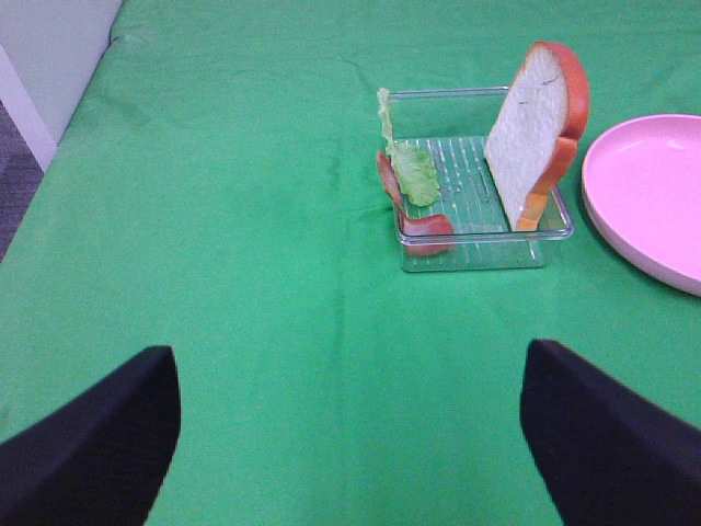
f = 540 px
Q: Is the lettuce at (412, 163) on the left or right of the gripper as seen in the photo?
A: right
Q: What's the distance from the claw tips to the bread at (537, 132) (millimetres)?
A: roughly 358 mm
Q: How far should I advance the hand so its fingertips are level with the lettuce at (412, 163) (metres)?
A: roughly 0.412 m
